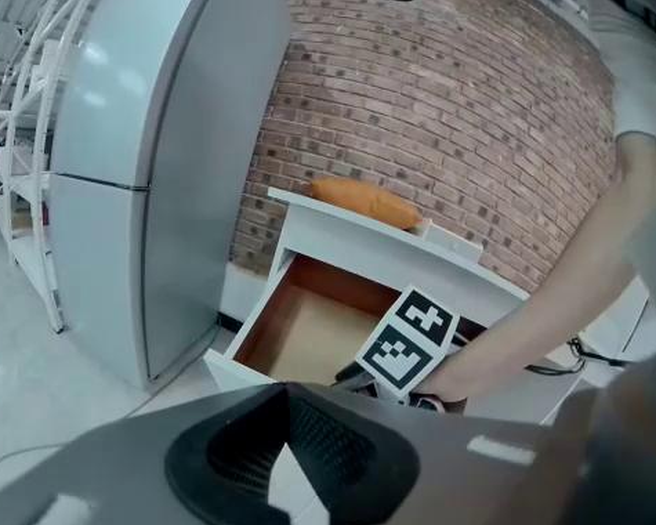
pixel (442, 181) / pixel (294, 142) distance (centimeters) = 62.6
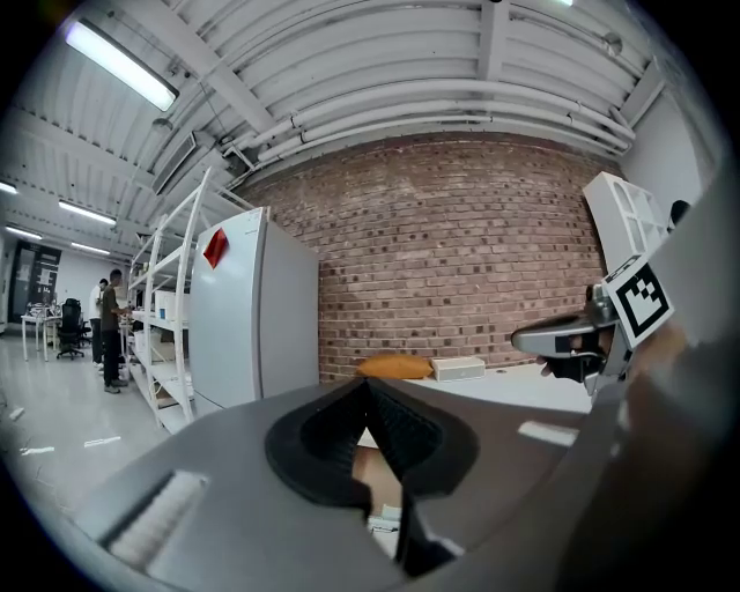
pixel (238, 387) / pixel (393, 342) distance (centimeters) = 81.7
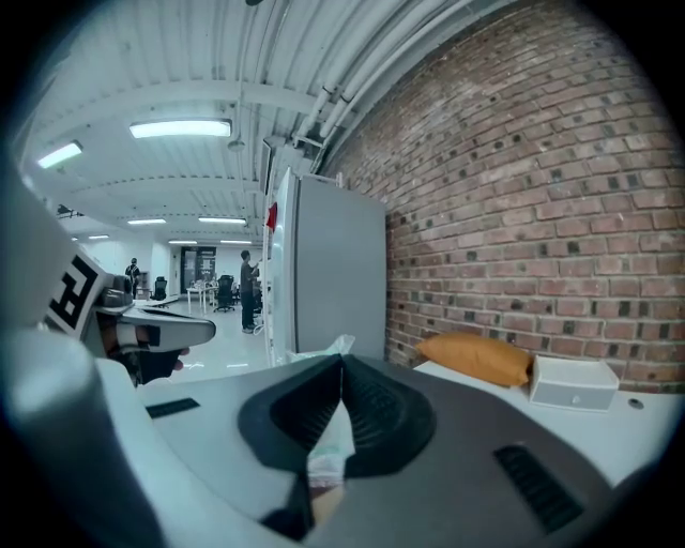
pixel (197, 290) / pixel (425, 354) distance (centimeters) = 541.5
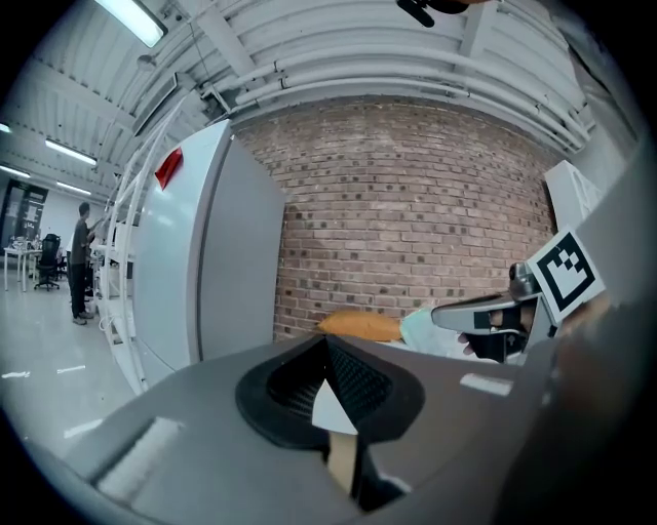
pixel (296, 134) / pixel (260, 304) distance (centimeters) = 125.1
